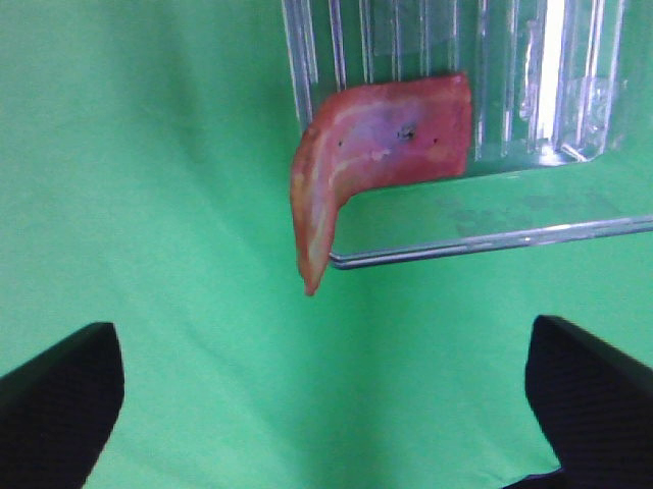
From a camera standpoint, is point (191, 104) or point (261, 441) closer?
point (191, 104)

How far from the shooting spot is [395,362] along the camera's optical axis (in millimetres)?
261

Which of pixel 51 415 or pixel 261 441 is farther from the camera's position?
pixel 261 441

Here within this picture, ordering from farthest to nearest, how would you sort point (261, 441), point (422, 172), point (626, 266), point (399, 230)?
point (261, 441) → point (626, 266) → point (422, 172) → point (399, 230)

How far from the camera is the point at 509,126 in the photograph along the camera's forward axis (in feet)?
0.683

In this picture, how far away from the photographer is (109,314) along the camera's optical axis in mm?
235

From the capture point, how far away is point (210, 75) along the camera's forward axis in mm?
192

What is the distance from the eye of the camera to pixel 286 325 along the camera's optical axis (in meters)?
0.245

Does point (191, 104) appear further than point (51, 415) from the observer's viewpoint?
Yes

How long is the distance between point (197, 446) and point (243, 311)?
0.094 meters

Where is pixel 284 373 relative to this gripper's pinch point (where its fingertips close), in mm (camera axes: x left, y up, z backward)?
(21, -46, -138)

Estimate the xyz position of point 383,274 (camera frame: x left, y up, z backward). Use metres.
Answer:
(-0.028, -0.025, -0.237)

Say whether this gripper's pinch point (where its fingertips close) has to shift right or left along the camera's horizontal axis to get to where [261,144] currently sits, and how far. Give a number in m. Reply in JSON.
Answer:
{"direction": "left", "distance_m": 0.025}

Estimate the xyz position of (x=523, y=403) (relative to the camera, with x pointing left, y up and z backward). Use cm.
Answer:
(-11.0, -10.1, -28.1)

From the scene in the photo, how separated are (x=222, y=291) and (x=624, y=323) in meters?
0.204

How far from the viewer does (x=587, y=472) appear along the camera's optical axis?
3.91 inches

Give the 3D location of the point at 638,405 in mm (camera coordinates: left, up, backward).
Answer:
(-52, -30, -84)

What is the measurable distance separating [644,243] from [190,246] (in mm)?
211

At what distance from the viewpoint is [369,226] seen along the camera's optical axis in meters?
0.192

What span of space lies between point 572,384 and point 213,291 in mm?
166

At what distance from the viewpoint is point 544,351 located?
0.113 meters

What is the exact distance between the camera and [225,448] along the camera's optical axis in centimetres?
28.0

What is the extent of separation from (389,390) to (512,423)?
3.07 inches

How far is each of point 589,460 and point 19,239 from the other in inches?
8.59

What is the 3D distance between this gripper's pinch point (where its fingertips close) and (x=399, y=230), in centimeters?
7.7

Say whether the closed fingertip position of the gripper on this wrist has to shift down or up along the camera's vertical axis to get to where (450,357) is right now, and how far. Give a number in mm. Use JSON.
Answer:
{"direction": "down", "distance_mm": 38}

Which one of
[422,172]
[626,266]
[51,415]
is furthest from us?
[626,266]
